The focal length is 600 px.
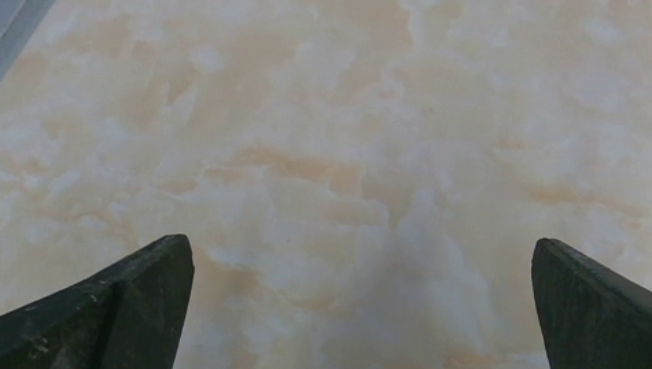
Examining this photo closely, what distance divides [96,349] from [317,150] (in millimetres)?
153

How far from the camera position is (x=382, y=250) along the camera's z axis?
0.22 m

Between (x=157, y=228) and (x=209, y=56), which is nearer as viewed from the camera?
(x=157, y=228)

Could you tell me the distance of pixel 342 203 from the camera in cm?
23.1

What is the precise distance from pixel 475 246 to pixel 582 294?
4.21 inches

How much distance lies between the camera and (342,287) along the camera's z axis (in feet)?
0.71

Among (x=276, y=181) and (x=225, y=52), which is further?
(x=225, y=52)

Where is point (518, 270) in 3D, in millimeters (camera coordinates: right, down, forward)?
(70, 31, 212)

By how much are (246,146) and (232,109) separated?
0.064 feet

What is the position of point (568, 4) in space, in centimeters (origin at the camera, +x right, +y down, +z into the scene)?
(10.9, -8.1, 25.9)

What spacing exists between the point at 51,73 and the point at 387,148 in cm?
15.8

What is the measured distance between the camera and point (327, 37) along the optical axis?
0.27 meters

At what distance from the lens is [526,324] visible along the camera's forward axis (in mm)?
204

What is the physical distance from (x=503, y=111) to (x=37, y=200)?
0.635 feet

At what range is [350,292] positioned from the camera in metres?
0.22

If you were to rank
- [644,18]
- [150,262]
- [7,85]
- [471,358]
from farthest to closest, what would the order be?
1. [7,85]
2. [644,18]
3. [471,358]
4. [150,262]

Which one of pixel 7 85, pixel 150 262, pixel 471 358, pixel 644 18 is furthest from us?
pixel 7 85

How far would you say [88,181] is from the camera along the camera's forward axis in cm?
24.8

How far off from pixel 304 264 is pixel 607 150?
12.7 cm

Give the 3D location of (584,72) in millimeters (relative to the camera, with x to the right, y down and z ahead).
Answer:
(109, -48, 244)

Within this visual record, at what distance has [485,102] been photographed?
24.3 centimetres

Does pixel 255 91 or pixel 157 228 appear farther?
pixel 255 91

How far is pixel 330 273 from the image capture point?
220mm
